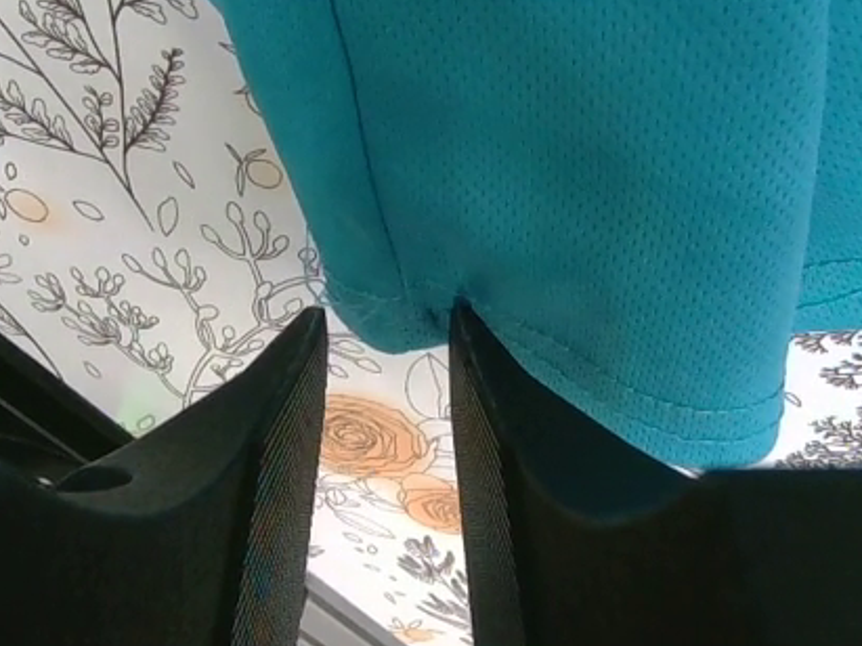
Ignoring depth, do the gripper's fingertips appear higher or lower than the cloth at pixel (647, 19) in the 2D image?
lower
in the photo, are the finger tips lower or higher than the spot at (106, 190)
lower
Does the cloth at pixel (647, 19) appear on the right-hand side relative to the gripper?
yes
